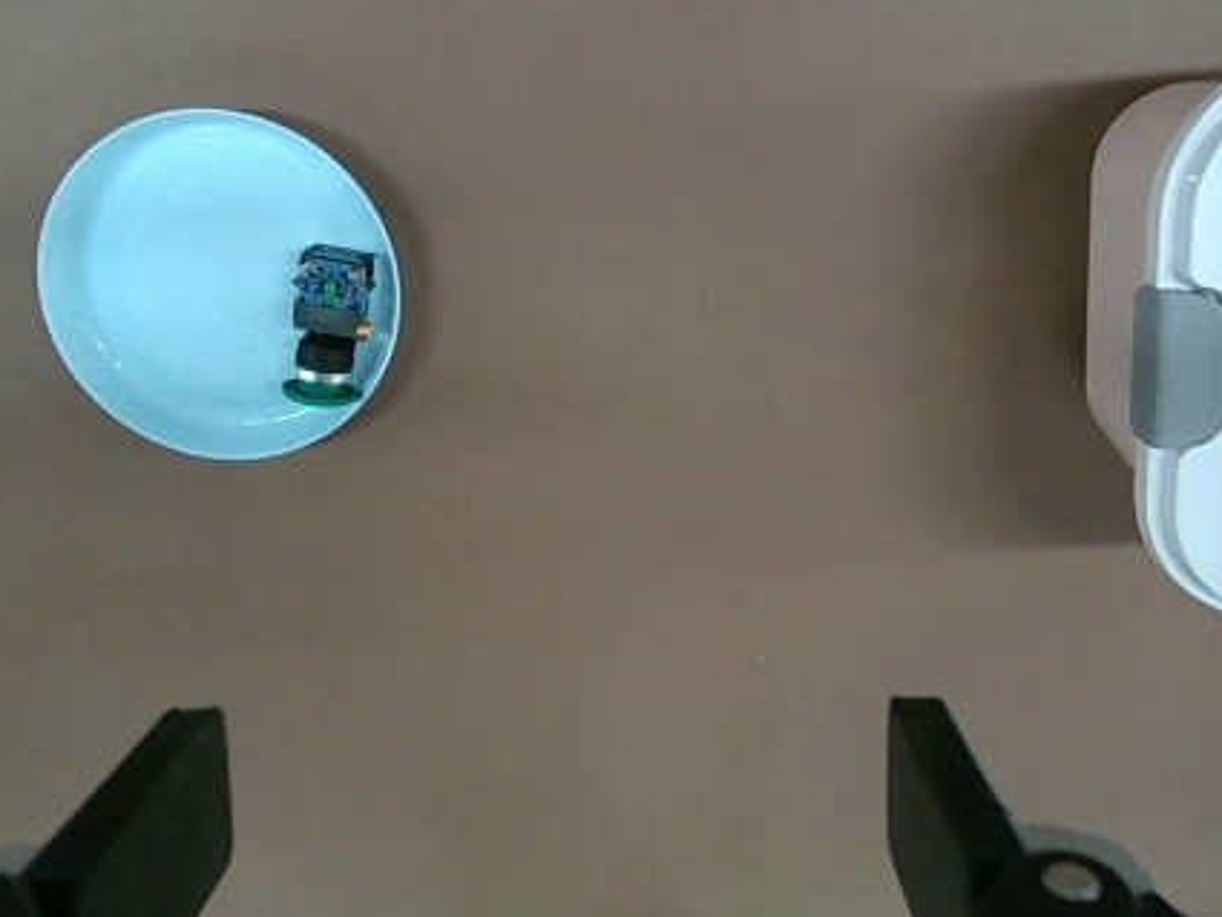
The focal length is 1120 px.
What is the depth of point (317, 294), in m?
0.556
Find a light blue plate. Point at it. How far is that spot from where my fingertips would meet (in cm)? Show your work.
Where the fingertips would meet: at (566, 721), depth ~ 16.4 cm
Light blue plate: at (176, 231), depth ~ 57.3 cm
Forward = object depth - fingertip depth = 57.3 - 16.4 = 40.9 cm
Right of the fingertips ~ -22.6 cm
Down from the fingertips ~ -9.8 cm
Distance = sqrt(forward**2 + right**2 + down**2) = sqrt(40.9**2 + (-22.6)**2 + (-9.8)**2) = 47.7 cm
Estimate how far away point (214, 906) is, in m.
0.685
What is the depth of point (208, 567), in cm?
62.5
